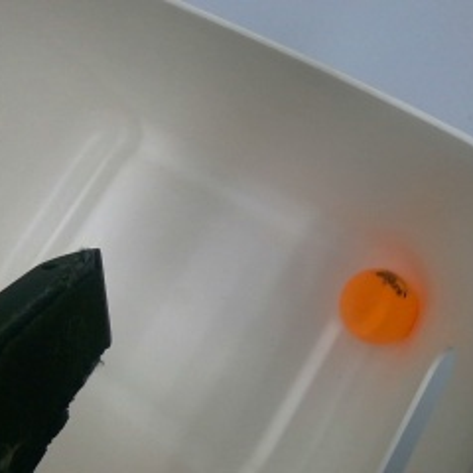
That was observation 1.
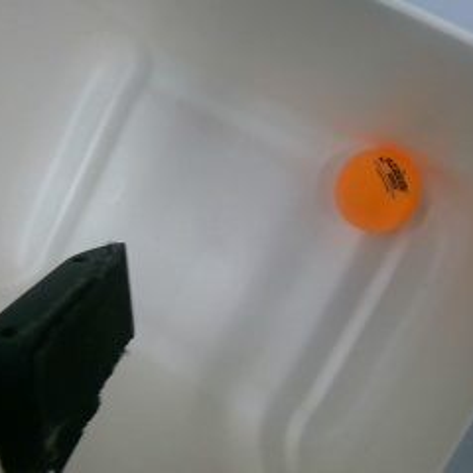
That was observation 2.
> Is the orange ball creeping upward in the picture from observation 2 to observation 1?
No
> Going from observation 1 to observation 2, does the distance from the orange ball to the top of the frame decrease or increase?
Decrease
